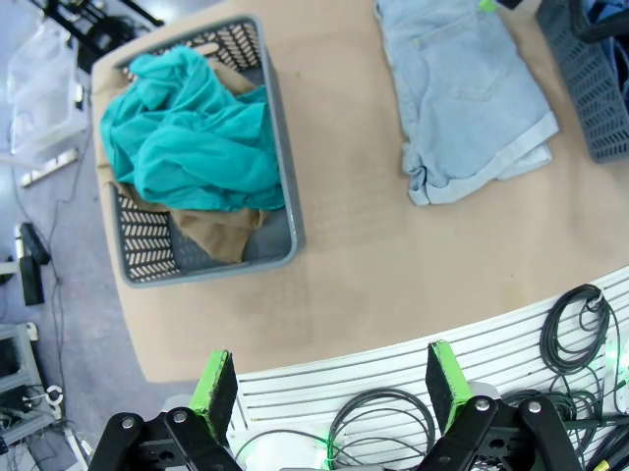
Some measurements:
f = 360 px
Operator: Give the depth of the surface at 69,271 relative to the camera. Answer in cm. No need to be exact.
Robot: approximately 155 cm
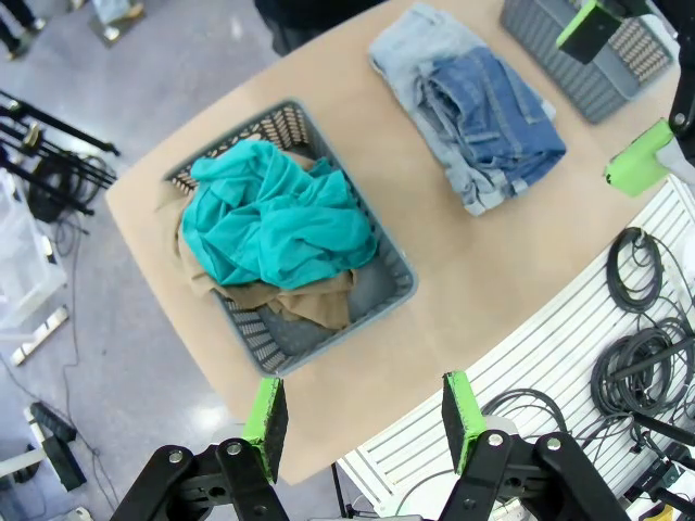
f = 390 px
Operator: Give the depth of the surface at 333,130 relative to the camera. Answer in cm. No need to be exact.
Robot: approximately 61 cm
